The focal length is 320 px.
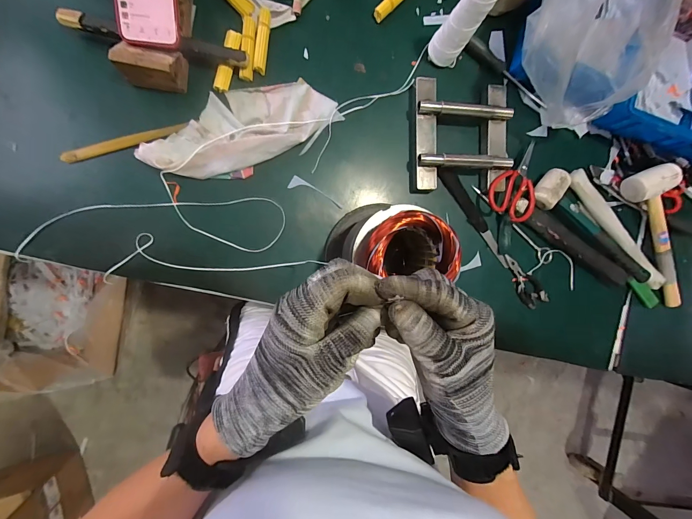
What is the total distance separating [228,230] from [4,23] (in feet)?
1.404

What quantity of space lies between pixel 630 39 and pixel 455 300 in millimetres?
663

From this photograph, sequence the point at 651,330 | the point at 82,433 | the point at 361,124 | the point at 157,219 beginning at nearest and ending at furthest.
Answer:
the point at 157,219, the point at 361,124, the point at 651,330, the point at 82,433

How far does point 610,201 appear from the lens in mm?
643

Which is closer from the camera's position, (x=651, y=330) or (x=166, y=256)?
(x=166, y=256)

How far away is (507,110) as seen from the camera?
22.37 inches

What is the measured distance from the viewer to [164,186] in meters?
0.507

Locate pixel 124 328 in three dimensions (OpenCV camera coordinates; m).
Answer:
(-0.581, 0.181, 0.832)

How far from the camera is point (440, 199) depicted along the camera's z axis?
594 millimetres

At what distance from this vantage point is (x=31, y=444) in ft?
3.552

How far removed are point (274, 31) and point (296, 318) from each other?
21.63 inches

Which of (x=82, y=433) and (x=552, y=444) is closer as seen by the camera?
(x=82, y=433)

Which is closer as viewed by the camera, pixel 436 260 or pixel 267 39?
pixel 436 260

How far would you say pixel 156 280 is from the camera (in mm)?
534

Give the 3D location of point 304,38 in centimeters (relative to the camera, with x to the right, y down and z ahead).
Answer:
(-7.1, -37.9, 54.4)

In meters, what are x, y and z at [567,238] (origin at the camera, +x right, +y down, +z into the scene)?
(0.429, -0.040, 0.615)

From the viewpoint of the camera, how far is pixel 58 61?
49.2cm

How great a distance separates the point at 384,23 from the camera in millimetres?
568

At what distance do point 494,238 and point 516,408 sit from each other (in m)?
1.154

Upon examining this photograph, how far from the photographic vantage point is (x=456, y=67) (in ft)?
1.939

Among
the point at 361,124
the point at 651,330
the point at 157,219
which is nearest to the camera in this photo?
the point at 157,219

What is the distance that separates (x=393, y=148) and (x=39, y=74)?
0.571m

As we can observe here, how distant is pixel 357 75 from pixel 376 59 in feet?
0.157
